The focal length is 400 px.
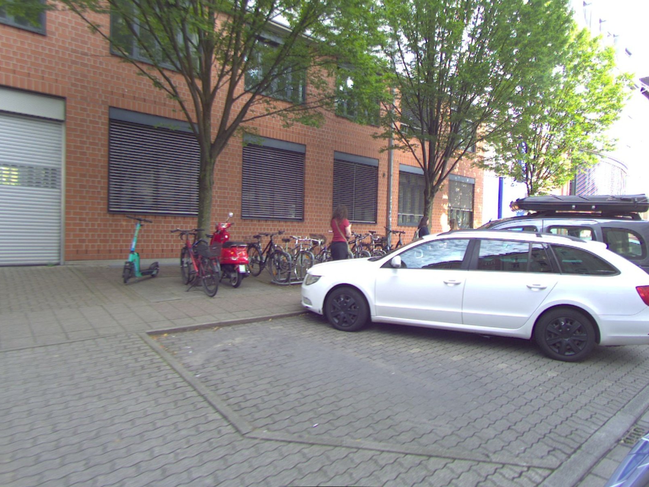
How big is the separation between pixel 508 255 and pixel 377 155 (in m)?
11.4

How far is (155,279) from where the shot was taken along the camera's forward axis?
8.23 m

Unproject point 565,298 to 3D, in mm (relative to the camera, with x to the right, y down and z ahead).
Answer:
(2860, 621, 4724)

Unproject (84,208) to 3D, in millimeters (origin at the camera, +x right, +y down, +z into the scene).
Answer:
(-5696, -804, 9682)

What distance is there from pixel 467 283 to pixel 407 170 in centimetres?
1274

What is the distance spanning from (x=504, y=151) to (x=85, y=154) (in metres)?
17.1

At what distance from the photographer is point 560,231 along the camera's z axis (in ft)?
18.8

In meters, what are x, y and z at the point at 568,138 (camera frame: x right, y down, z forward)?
(9.00, -3.71, 14.61)

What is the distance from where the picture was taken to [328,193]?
14.4 m

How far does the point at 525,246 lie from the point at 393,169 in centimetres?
1192

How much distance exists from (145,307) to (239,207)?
6.45 metres

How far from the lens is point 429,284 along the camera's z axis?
17.3 feet

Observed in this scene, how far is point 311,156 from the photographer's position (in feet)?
45.3

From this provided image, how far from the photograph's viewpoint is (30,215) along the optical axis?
9.19 m

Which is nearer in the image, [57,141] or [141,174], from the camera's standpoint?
[57,141]

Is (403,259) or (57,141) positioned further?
(57,141)

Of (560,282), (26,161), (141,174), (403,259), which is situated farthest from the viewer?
(141,174)

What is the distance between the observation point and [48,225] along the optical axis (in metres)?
9.41

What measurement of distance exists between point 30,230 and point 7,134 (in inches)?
80.2

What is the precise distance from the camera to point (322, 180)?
1417 centimetres

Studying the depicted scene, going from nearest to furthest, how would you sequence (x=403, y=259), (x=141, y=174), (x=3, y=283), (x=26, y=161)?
(x=403, y=259), (x=3, y=283), (x=26, y=161), (x=141, y=174)

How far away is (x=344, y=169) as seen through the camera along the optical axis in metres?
15.0

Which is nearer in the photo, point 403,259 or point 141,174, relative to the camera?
point 403,259
